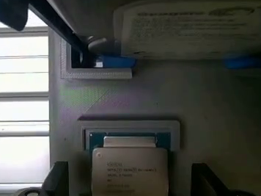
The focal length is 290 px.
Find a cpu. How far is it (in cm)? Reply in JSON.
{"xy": [129, 180], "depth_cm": 15.8}
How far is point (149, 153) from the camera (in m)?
0.158
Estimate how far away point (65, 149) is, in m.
0.172
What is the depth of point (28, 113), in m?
0.179
